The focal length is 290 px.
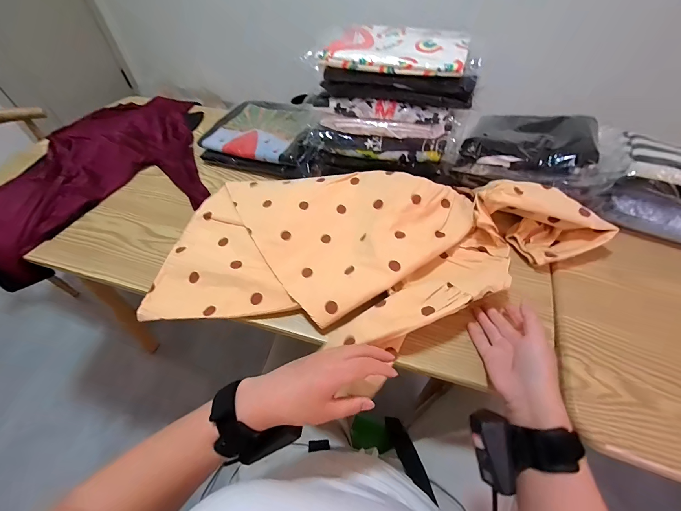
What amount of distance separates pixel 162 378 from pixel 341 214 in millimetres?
1035

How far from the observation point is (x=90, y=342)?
1402mm

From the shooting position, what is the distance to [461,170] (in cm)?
57.2

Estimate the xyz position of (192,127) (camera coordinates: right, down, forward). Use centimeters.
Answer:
(-39.8, -34.5, 77.9)

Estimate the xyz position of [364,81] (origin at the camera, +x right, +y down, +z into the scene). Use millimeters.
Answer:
(41, -290, 484)

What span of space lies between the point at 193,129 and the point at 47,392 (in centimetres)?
105.2

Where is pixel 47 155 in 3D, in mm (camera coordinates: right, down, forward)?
(-693, -235, 684)

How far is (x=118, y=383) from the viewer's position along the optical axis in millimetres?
1054

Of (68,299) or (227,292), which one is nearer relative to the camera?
(227,292)

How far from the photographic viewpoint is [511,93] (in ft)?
3.92

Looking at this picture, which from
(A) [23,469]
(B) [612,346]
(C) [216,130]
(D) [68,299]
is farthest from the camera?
(D) [68,299]

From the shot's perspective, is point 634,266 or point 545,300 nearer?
point 545,300

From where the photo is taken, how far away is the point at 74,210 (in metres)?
0.56

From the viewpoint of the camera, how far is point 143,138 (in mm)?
762

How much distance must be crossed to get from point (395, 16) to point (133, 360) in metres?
1.69

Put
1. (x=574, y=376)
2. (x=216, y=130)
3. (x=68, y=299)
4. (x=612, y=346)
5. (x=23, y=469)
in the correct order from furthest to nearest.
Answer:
(x=68, y=299) > (x=23, y=469) > (x=216, y=130) > (x=612, y=346) > (x=574, y=376)

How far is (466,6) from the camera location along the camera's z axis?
115.4cm

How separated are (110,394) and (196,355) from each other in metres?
0.30

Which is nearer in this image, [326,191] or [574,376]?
[574,376]

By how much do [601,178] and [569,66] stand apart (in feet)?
2.80

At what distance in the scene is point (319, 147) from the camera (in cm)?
59.5

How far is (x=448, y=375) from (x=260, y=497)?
0.27m

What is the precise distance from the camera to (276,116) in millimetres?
714
